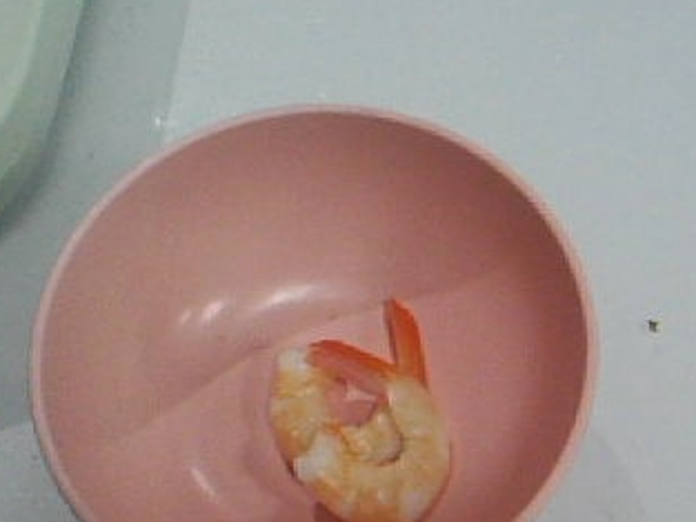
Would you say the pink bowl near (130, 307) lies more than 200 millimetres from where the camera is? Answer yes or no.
yes
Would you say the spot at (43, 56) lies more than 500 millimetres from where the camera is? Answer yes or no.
no
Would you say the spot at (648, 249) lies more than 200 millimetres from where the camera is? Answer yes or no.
yes
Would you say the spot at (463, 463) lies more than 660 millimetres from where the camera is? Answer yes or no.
no
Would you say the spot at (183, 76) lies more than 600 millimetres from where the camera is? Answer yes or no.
no
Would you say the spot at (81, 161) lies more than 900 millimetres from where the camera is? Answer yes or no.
no
